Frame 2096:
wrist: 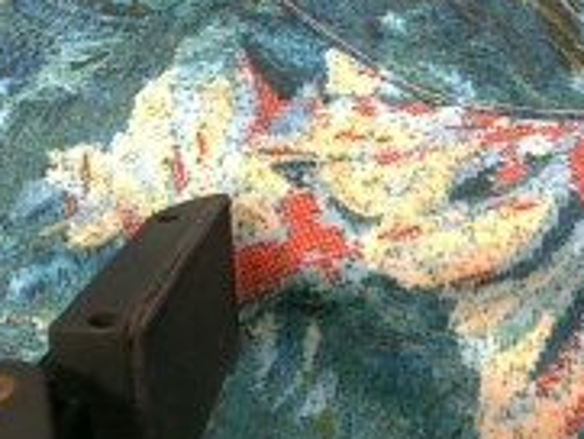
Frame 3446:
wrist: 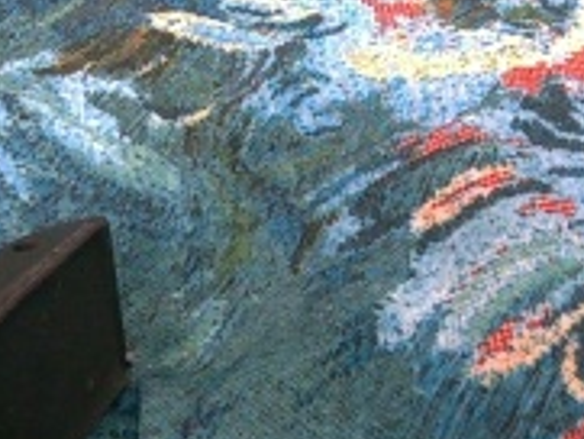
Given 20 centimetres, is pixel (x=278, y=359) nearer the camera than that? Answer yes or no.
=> yes
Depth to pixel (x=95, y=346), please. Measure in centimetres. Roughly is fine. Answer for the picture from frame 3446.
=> Its depth is about 8 centimetres.
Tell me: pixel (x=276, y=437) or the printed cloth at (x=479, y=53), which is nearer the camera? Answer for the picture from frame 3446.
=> Pixel (x=276, y=437) is closer.
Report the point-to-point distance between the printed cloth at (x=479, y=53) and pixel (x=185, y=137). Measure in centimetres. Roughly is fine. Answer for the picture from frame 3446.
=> Just about 5 centimetres.
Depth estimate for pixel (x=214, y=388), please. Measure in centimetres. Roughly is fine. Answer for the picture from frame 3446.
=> Pixel (x=214, y=388) sits about 10 centimetres away.
